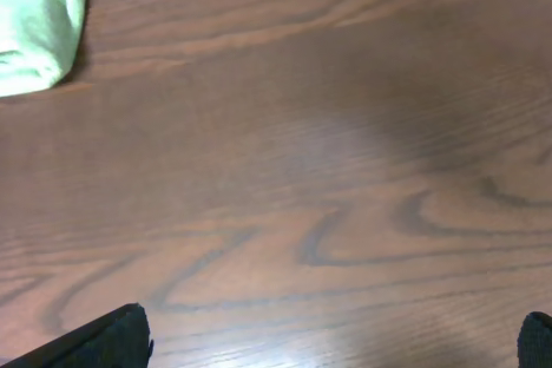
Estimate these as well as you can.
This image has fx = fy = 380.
(1) After going 20 cm forward, am I still short of the green cloth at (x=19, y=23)?
Solution: yes
(2) wrist cam says up or down from the tool axis for the green cloth?
Solution: up
(3) How much left-right adjustment before the fingers are lined up with the green cloth? Measure in cm.
Solution: left by 28.5
